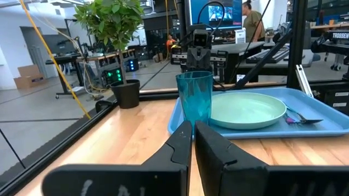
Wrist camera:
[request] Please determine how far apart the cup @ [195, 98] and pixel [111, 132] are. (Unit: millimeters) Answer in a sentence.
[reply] Measured in 3D, the distance from the cup @ [195, 98] to pixel [111, 132] is 292 millimeters.
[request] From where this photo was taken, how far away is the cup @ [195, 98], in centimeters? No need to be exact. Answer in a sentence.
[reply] The camera is separated from the cup @ [195, 98] by 41 centimeters.
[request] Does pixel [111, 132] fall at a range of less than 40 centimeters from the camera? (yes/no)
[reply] no
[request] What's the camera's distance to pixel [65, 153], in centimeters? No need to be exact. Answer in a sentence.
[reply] Measured from the camera, pixel [65, 153] is 45 centimeters away.
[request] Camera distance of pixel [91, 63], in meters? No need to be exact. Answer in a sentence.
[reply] From the lens, pixel [91, 63] is about 5.18 meters away.
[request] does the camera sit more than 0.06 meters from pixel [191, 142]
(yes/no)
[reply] yes
